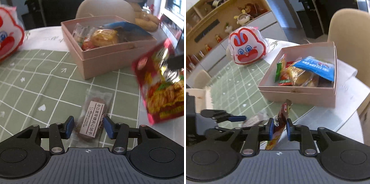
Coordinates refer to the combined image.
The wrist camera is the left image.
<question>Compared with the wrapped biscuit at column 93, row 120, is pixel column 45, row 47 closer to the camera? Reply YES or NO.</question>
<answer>NO</answer>
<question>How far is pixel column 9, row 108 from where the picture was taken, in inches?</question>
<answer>7.0 in</answer>
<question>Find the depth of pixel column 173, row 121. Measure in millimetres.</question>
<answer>159 mm</answer>
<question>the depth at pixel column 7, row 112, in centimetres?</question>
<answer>17.2 cm</answer>
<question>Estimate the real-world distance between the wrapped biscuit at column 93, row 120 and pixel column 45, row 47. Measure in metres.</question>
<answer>0.275 m</answer>
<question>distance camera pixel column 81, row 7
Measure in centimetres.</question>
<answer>54.3 cm</answer>
